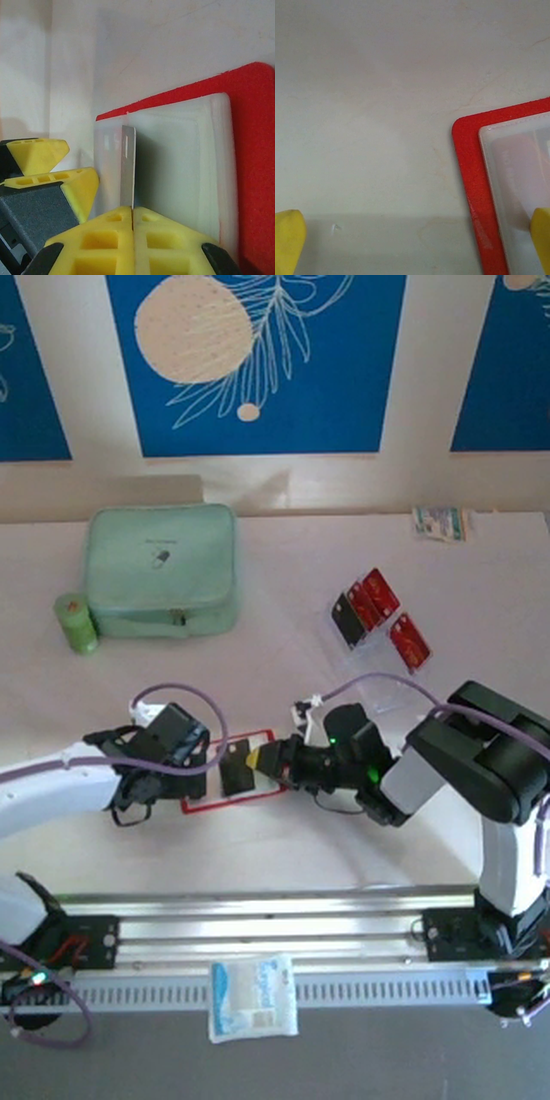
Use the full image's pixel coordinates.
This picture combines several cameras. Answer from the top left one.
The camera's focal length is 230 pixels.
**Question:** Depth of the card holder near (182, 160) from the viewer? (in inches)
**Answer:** 3.5 in

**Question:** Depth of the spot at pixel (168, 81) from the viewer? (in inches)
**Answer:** 4.1 in

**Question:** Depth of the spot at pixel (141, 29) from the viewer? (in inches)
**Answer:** 5.1 in

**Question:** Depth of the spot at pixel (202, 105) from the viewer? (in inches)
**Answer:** 3.1 in

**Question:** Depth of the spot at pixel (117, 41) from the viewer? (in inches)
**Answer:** 6.4 in

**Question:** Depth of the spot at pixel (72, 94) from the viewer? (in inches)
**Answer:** 12.3 in

